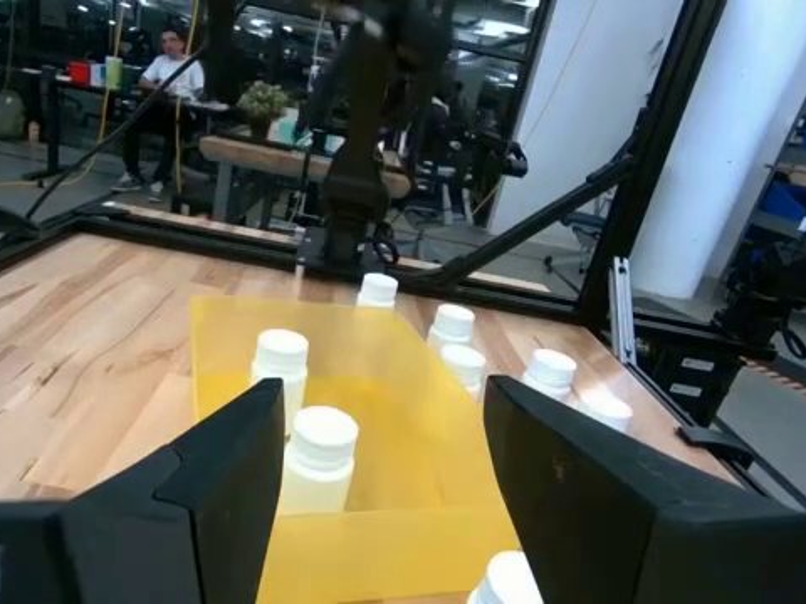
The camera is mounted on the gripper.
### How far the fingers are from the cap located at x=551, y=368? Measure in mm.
373 mm

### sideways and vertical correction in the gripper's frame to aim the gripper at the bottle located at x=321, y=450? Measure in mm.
21 mm left; 110 mm down

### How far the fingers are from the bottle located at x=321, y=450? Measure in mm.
181 mm

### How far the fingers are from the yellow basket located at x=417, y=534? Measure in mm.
179 mm

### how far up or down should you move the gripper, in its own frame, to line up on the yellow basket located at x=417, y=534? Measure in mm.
137 mm down

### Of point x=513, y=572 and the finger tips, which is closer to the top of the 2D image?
the finger tips

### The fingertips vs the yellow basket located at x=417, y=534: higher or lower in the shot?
higher

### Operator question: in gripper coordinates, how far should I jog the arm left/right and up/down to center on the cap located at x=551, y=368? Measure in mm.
161 mm right; 142 mm down

